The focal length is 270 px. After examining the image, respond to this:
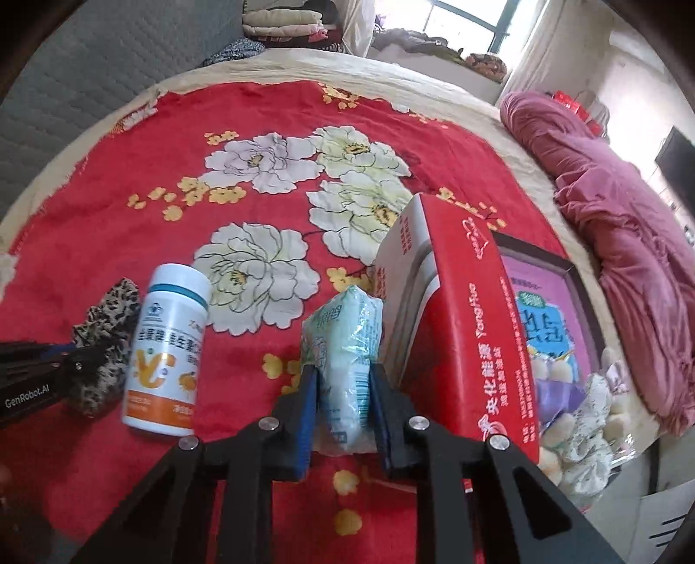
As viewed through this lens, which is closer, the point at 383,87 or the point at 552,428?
the point at 552,428

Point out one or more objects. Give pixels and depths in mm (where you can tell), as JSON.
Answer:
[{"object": "pink quilt", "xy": [629, 225]}, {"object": "pink box", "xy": [547, 321], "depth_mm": 246}]

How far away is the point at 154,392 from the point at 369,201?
0.266m

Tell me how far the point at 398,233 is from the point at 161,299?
0.162 m

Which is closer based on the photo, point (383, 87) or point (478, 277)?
point (478, 277)

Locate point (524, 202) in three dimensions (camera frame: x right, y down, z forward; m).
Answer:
(0.336, -0.189, 0.390)

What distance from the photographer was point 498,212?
0.345 m

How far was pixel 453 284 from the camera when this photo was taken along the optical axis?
13.0cm

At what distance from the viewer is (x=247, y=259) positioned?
0.681 ft

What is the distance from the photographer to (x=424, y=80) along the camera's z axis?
0.973 metres

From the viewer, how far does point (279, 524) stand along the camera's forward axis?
0.358 ft

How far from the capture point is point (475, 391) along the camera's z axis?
0.335 feet

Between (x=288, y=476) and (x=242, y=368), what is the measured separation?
11.6cm

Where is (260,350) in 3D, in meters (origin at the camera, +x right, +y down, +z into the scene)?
(-0.057, 0.032, 0.174)

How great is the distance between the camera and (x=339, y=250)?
23.0 cm

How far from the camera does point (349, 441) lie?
0.093 meters

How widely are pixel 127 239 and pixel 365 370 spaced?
255 mm

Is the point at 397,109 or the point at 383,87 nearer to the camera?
the point at 397,109
